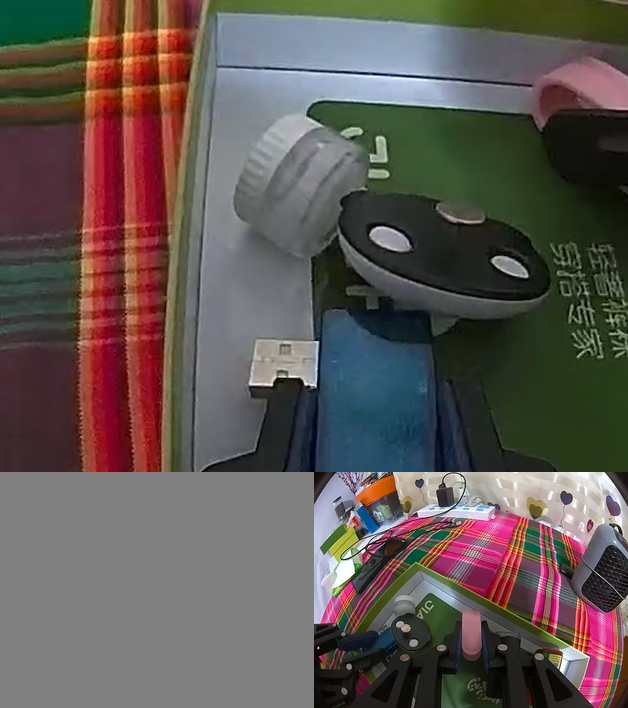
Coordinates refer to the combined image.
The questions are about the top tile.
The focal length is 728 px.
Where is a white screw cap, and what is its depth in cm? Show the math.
Position in the image: (295, 184)
Edges: (264, 240), (330, 126)
Size in the image = √((330 − 264)² + (240 − 126)²) = 132 px
True size ≈ 2.8 cm
Distance = focal length × true size ÷ size in the image = 728 × 2.8 ÷ 132 = 15.4 cm
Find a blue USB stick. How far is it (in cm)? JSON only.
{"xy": [377, 449], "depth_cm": 12.1}
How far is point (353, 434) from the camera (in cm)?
12.2
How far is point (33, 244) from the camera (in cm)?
15.5
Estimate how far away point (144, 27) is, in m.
0.20
